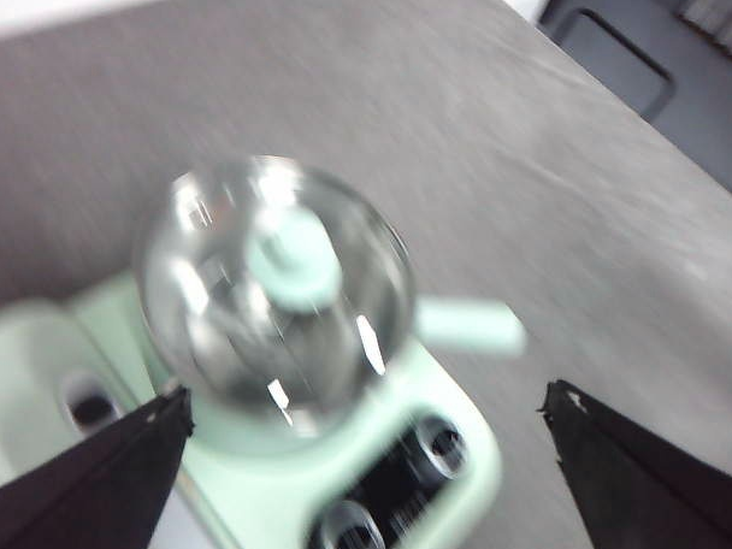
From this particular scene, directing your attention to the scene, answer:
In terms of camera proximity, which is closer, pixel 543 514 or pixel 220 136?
pixel 543 514

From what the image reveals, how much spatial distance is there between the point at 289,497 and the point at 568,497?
9.55 inches

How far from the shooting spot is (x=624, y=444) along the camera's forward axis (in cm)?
9.0

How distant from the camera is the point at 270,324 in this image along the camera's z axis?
11.92 inches

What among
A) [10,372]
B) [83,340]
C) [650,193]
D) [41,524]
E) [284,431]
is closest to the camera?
[41,524]

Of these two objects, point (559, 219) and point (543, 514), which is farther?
point (559, 219)

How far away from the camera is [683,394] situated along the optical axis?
53.2 cm

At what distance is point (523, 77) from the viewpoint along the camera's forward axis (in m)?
0.736

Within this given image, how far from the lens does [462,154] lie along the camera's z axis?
622 millimetres

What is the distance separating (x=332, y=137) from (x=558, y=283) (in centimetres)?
27.9

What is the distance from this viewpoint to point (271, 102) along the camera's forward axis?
22.72 inches

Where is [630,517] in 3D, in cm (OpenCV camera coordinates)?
(4.3, 4.0, 8.9)

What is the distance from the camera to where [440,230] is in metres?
0.554

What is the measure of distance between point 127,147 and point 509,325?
0.370 metres

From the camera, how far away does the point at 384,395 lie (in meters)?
0.383

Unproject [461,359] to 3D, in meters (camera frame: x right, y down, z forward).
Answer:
(0.085, 0.075, 0.484)

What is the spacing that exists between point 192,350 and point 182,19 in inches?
18.39

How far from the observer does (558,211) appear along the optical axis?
0.619 metres

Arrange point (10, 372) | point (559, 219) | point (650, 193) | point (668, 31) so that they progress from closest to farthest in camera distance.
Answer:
1. point (10, 372)
2. point (559, 219)
3. point (650, 193)
4. point (668, 31)

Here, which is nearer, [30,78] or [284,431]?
[284,431]

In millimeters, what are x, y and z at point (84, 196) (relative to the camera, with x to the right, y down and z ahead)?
(-235, -65, 460)

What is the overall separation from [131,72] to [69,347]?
1.109 feet
